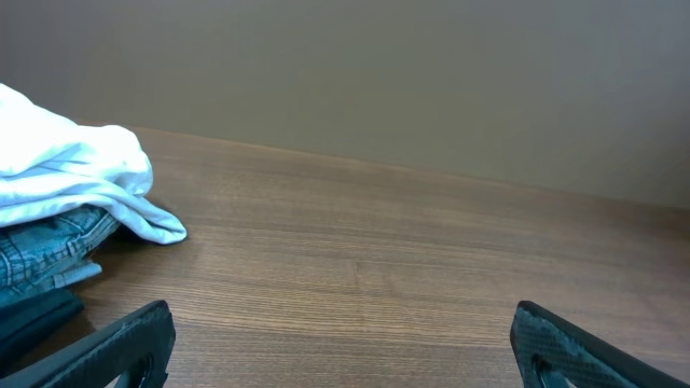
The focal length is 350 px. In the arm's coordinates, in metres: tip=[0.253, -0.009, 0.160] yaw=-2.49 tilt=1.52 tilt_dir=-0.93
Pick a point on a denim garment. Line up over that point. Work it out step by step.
Denim garment: pixel (46, 244)
Spot straight below the gripper: below the picture
Gap right in the picture ≈ -0.191 m
Gap up in the picture ≈ 0.131 m
Picture right, in the arm's axes = (cos(yaw), sin(yaw)) = (cos(-2.49), sin(-2.49)) = (-0.795, -0.606)
Picture up, in the arm's axes = (-sin(yaw), cos(yaw)) = (0.606, -0.795)
Move = gap right · picture right + gap up · picture up = -0.191 · (-0.795, -0.606) + 0.131 · (0.606, -0.795) = (0.231, 0.012) m
Goal = tip + move = (0.253, -0.009) + (0.231, 0.012) = (0.484, 0.003) m
Distance to move = √(0.231² + 0.012²) = 0.231 m
Lined up before moving (within 0.02 m)? 0.231 ≥ 0.02, so no
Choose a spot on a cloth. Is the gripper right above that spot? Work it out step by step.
Cloth: pixel (72, 165)
Spot straight below the gripper: below the picture
Gap right in the picture ≈ -0.195 m
Gap up in the picture ≈ 0.173 m
Picture right, in the arm's axes = (cos(yaw), sin(yaw)) = (cos(-2.49), sin(-2.49)) = (-0.795, -0.606)
Picture up, in the arm's axes = (-sin(yaw), cos(yaw)) = (0.606, -0.795)
Move = gap right · picture right + gap up · picture up = -0.195 · (-0.795, -0.606) + 0.173 · (0.606, -0.795) = (0.260, -0.019) m
Goal = tip + move = (0.253, -0.009) + (0.260, -0.019) = (0.513, -0.028) m
Distance to move = √(0.260² + (-0.019)²) = 0.261 m
Lined up (within 0.02 m)? 0.261 ≥ 0.02, so no
